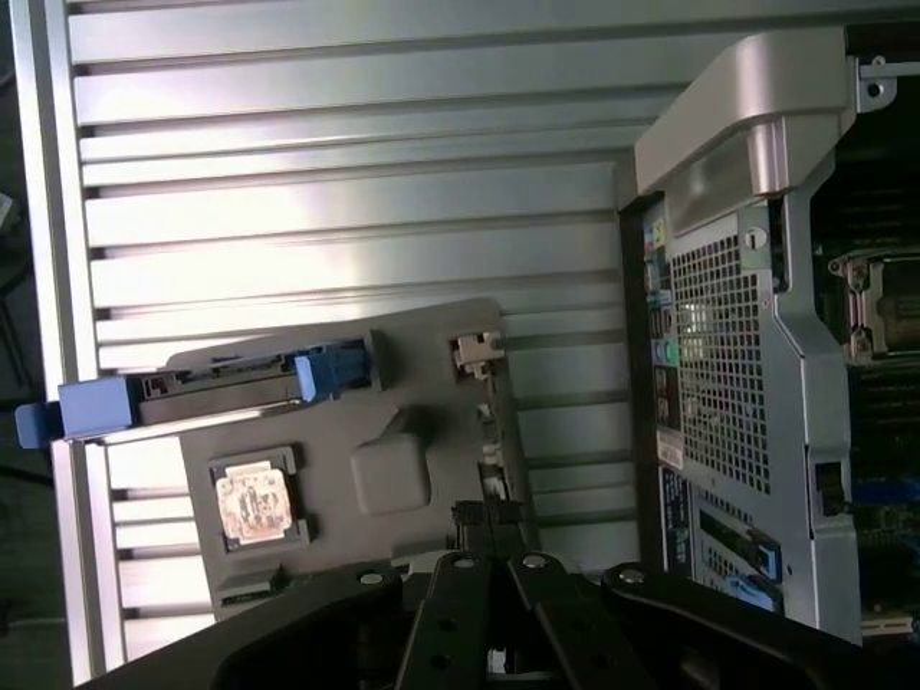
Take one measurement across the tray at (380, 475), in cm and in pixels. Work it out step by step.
Actual size ≈ 21.7 cm
Edge pixels: (188, 487), (515, 414)
Apparent size = sqrt((515 - 188)^2 + (487 - 414)^2) = 335 px
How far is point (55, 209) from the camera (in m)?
0.368
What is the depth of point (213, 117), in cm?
36.7
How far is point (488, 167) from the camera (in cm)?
37.0
